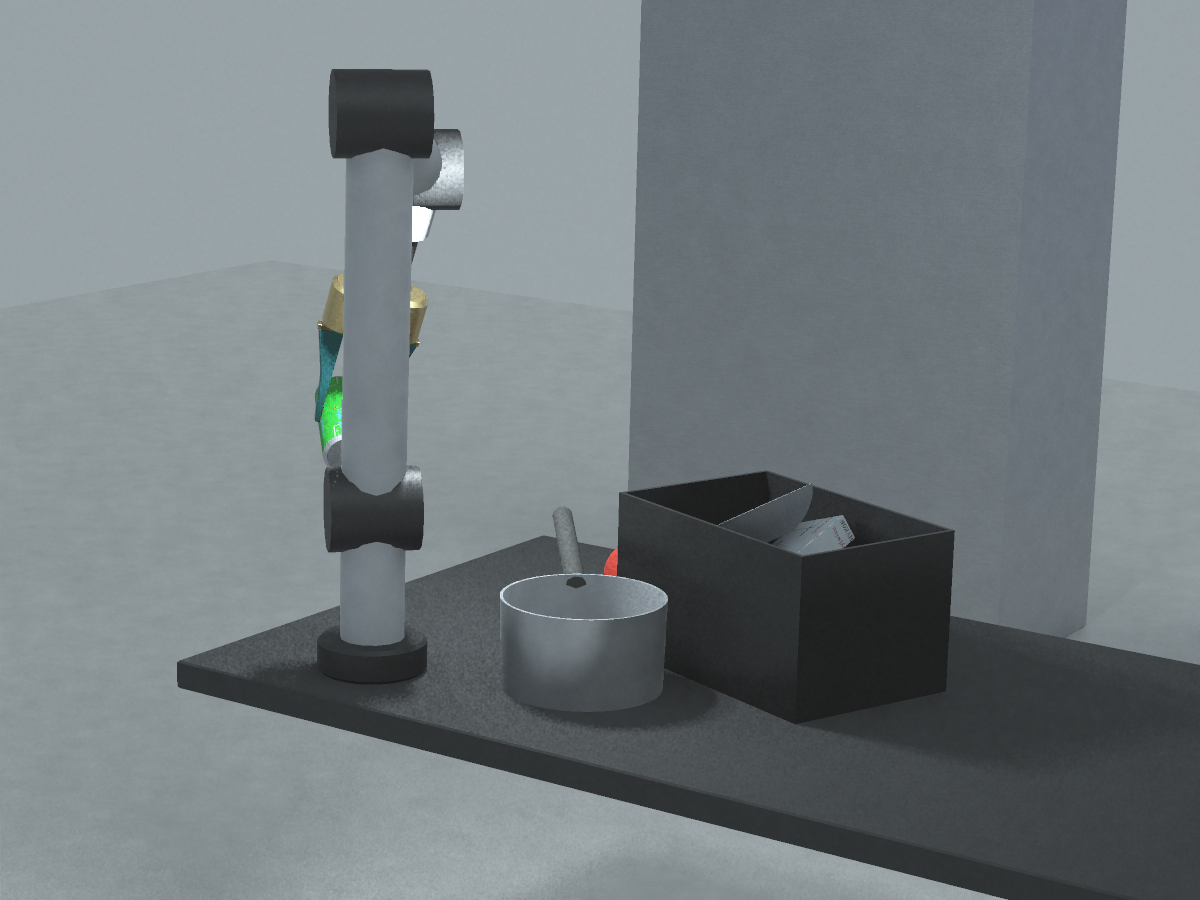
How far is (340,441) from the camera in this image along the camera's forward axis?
306.3 cm

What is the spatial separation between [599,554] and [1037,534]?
1.845m

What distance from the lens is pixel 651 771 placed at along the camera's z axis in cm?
258.8

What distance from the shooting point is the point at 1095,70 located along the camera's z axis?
16.143 ft

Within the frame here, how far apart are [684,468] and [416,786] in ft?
3.706

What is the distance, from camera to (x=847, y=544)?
9.397 ft

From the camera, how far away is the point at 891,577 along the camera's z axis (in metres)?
2.769

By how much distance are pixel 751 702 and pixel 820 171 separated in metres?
2.311

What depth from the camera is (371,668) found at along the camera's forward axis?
110.80 inches

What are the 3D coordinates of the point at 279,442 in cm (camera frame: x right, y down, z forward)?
(-75.9, -1.8, 659.9)

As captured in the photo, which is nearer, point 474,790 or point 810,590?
point 810,590

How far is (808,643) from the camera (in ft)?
8.928

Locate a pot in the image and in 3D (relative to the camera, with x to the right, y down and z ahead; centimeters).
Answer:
[581,647], at (-1.8, 19.4, 273.7)

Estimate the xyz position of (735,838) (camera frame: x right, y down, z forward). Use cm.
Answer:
(20.1, 57.6, 412.9)

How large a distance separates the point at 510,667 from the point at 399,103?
57.1 centimetres

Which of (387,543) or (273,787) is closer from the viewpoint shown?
(387,543)

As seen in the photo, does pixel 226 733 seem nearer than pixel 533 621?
No

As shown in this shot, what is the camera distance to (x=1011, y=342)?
4806 mm
